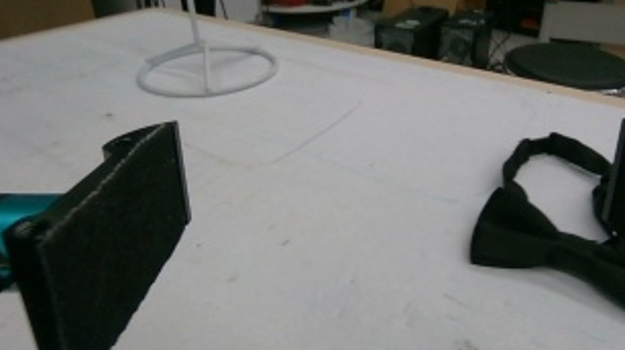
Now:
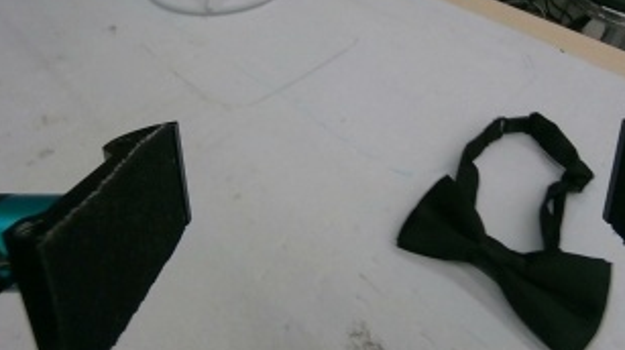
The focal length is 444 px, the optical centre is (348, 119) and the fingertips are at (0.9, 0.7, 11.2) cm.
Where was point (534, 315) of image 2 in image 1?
out of view
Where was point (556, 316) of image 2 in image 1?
out of view
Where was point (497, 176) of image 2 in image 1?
[540, 190]
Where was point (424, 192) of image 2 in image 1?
[479, 209]
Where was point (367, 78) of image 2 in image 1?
[382, 129]
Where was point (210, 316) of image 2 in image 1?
out of view
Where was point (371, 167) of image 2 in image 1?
[416, 199]
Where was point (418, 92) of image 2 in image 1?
[435, 135]
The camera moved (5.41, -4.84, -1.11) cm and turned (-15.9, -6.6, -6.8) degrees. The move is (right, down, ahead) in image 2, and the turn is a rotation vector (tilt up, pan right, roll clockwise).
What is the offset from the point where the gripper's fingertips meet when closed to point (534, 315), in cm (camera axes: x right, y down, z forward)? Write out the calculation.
In image 1: out of view, so can't triangulate
Estimated depth ≈ 19.8 cm
Right of the camera = (x − centre x) × depth ÷ focal length = (534 − 348) × 19.8 ÷ 444 = 8.3 cm
Down from the camera = (y − centre y) × depth ÷ focal length = (315 − 119) × 19.8 ÷ 444 = 8.7 cm
Offset = (right, down, depth) − fingertips = (8.3, 8.7, 19.8) − (0.9, 0.7, 11.2) = (7.4, 8.0, 8.6) cm
Between the fingers? no
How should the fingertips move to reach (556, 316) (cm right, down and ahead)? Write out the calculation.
In image 1: out of view, so can't triangulate
Estimated depth ≈ 19.4 cm
Right of the camera = (x − centre x) × depth ÷ focal length = (556 − 348) × 19.4 ÷ 444 = 9.1 cm
Down from the camera = (y − centre y) × depth ÷ focal length = (316 − 119) × 19.4 ÷ 444 = 8.6 cm
Offset = (right, down, depth) − fingertips = (9.1, 8.6, 19.4) − (0.9, 0.7, 11.2) = (8.2, 7.9, 8.2) cm
Between the fingers? no
